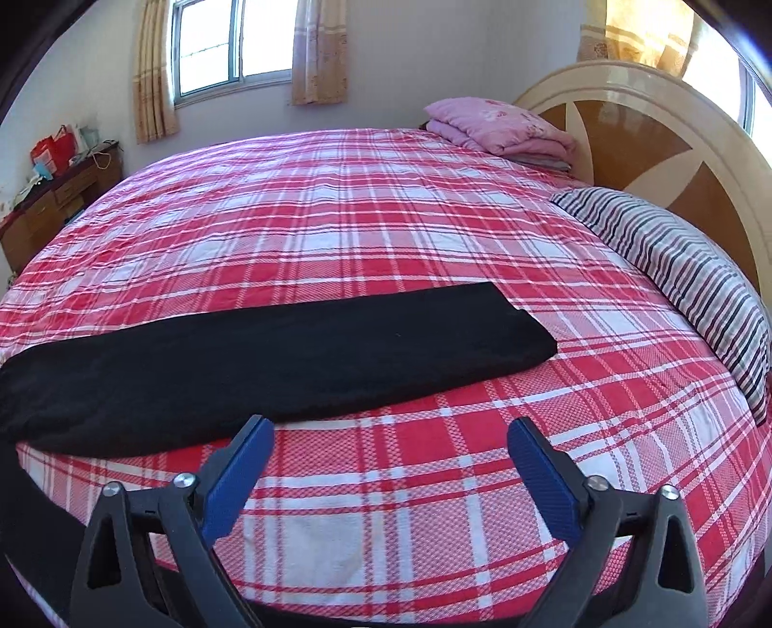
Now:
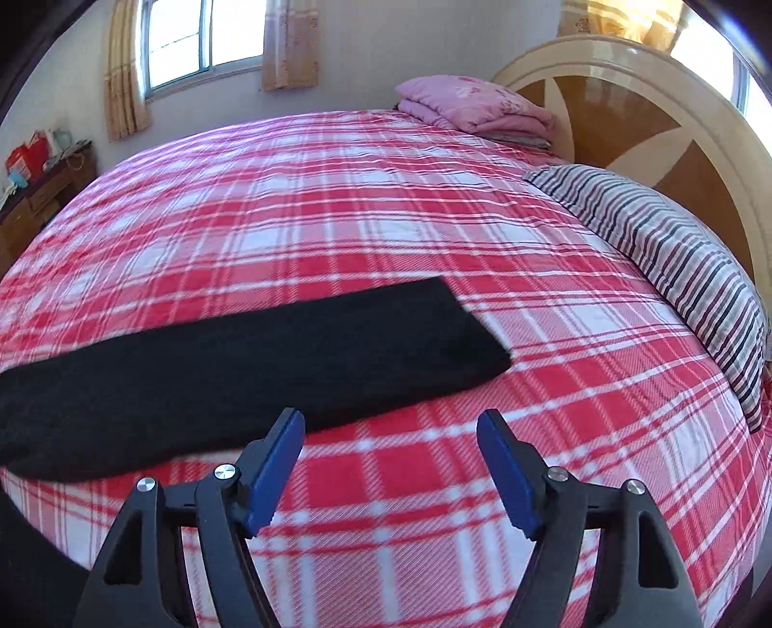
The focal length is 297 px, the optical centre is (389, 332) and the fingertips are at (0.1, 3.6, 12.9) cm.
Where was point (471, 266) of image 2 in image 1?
[512, 275]
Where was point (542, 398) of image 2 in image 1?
[582, 380]
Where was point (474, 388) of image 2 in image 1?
[527, 370]
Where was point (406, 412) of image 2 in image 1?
[473, 388]
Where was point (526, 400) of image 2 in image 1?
[569, 381]
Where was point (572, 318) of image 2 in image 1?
[599, 321]
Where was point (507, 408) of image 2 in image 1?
[555, 387]
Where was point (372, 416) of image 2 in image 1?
[441, 391]
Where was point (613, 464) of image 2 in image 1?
[642, 432]
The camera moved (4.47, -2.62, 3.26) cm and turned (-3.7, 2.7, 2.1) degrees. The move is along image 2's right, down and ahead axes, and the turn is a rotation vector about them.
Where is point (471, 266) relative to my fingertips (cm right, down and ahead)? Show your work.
Match in image 1: (512, 275)
Lens distortion: too large to triangulate
Estimated depth ~ 30.4 cm
Right of the camera ~ 8.8 cm
Down from the camera ~ -7.0 cm
Offset = (right, down, depth) - fingertips = (8.8, -7.0, 30.4) - (0.1, 3.6, 12.9) = (8.7, -10.6, 17.5) cm
Between the fingers? no
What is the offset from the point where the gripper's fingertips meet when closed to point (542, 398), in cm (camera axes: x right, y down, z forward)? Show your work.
Match in image 1: (582, 380)
Lens distortion: large, but it mostly cancels out here
Corrected for the turn = (582, 380) rotated by (3.7, -2.7, -2.1) degrees = (563, 353)
Shift in y = 353 - 398 = -45 px
Pixels from centre = 353 - 332 = 21 px
Depth = (focal length * move down - pixels from centre * move ahead) / shift = (297 * (-2.62) - 21 * 3.26) / (-45) = (-778.14 - 68.46) / (-45) = -846.6 / (-45) = 18.8 cm
Right of the camera ~ 11.0 cm
Down from the camera ~ 4.8 cm
Offset = (right, down, depth) - fingertips = (11.0, 4.8, 18.8) - (0.1, 3.6, 12.9) = (10.9, 1.2, 5.9) cm
Between the fingers? no
